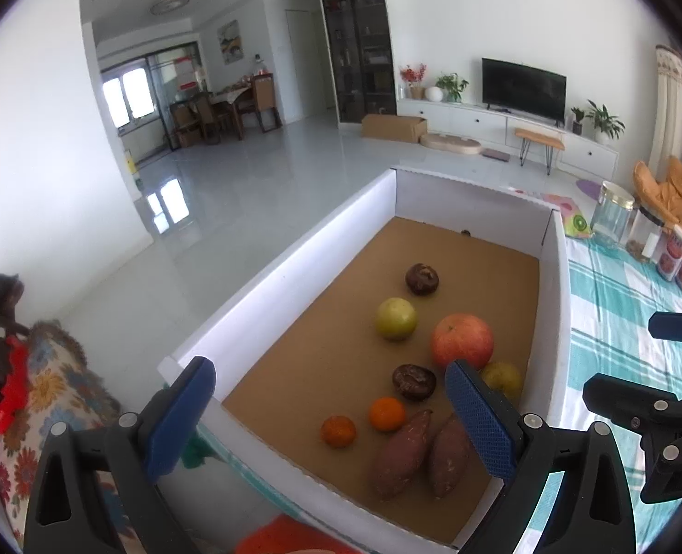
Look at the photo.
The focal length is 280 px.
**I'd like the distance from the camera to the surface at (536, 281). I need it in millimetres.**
370

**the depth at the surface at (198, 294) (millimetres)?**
1254

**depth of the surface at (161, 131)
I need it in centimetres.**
388.8

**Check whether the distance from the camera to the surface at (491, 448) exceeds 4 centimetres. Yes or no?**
Yes

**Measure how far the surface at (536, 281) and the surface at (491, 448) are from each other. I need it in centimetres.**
40.7

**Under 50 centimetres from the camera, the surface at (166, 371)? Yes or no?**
Yes

